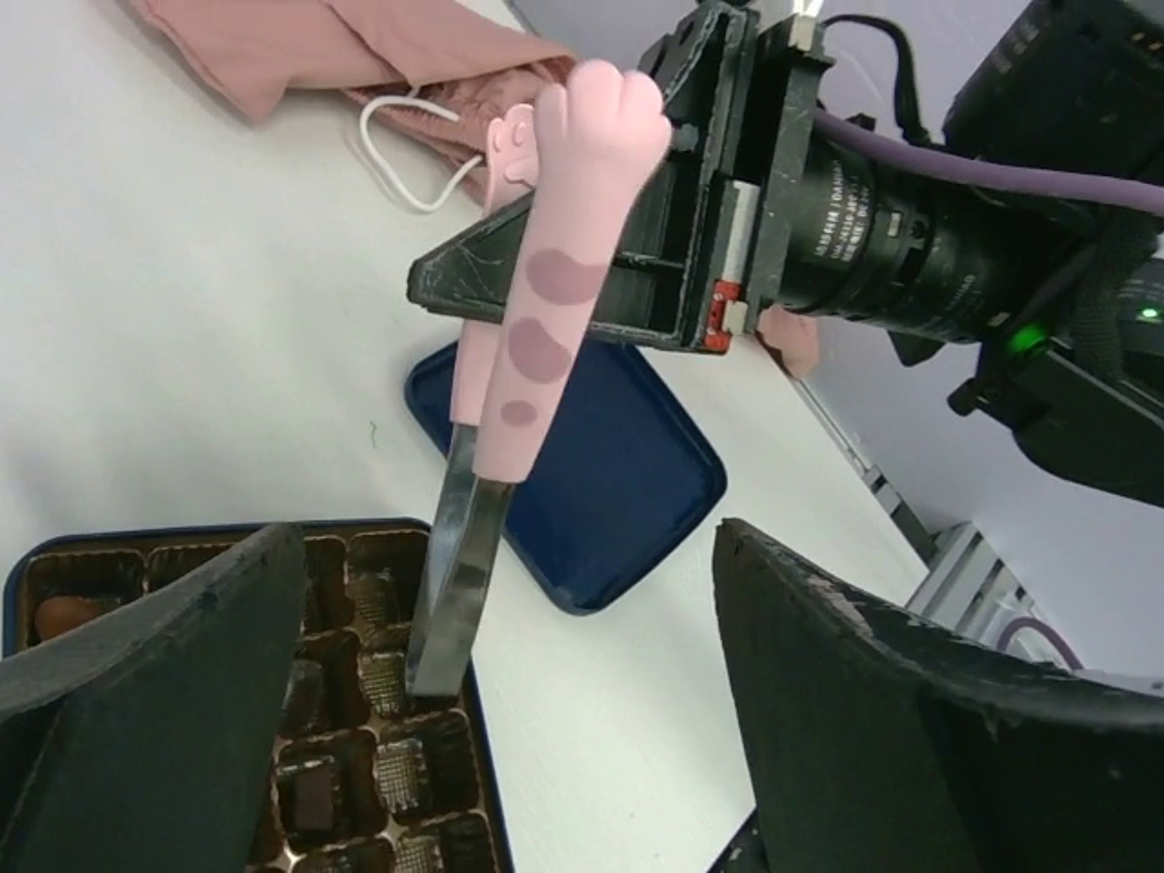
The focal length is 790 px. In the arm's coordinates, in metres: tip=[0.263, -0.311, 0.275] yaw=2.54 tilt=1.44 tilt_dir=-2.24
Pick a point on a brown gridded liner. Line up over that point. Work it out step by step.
Brown gridded liner: pixel (379, 804)
Going straight down, the gripper lands at: (249, 755)
Offset right in the picture ≈ 0.049 m
Offset up in the picture ≈ -0.021 m
Picture right, in the arm's axes = (cos(yaw), sin(yaw)) = (cos(2.54), sin(2.54)) = (-0.824, 0.566)
Picture up, in the arm's axes = (-sin(yaw), cos(yaw)) = (-0.566, -0.824)
Move = offset right × picture right + offset up × picture up = 0.049 × (-0.824, 0.566) + (-0.021) × (-0.566, -0.824) = (-0.028, 0.045) m
Goal = tip + move = (0.263, -0.311) + (-0.028, 0.045) = (0.235, -0.266) m
Length of the move = √((-0.028)² + 0.045²) = 0.053 m
Lined up before the move (within 0.02 m)? 0.053 ≥ 0.02, so no
